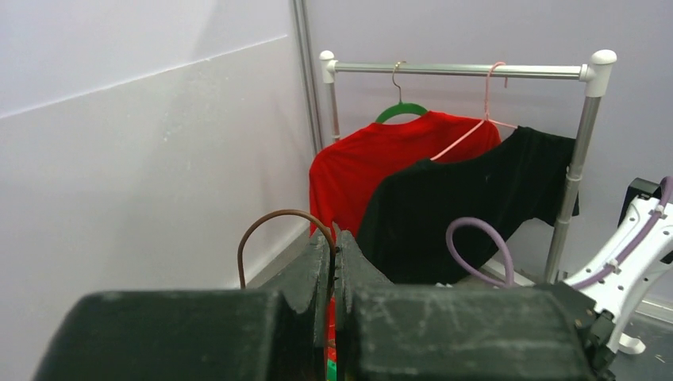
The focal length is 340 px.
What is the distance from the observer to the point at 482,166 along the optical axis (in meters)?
0.665

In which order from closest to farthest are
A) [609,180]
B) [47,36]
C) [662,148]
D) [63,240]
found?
[47,36], [63,240], [662,148], [609,180]

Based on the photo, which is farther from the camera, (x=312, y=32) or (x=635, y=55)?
(x=312, y=32)

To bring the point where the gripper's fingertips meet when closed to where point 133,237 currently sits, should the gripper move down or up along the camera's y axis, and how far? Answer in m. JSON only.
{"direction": "down", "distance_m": 0.073}

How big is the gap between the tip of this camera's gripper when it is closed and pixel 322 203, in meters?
0.656

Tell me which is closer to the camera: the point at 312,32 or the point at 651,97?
the point at 651,97

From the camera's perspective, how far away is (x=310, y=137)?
1.090 m

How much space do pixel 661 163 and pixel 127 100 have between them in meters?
1.011

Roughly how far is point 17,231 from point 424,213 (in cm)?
71.1

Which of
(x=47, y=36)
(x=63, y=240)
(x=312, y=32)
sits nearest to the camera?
(x=47, y=36)

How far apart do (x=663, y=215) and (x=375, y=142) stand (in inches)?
18.44

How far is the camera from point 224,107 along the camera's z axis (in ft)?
2.626

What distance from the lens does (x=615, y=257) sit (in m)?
0.403

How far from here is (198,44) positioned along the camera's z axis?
0.710 m

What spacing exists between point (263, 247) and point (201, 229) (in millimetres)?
240

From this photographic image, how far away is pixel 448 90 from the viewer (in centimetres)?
80.2

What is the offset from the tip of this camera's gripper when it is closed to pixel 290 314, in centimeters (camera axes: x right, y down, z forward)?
(-0.3, -0.3, -10.7)

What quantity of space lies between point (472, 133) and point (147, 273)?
73.9 centimetres

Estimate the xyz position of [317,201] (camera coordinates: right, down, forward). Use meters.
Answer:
(-0.045, 0.020, 0.804)

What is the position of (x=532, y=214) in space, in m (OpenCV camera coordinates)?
(0.442, 0.050, 0.769)

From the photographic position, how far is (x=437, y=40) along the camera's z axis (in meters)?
0.758

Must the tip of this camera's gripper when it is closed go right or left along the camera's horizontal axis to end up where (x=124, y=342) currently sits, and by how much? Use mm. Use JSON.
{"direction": "left", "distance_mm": 17}

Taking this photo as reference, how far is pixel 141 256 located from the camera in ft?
2.325

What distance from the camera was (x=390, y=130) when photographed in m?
0.718

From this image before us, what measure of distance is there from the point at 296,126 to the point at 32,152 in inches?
24.67

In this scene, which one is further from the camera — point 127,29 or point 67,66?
point 127,29

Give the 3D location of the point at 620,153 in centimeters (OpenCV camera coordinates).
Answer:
(56.7, -7.8, 67.7)
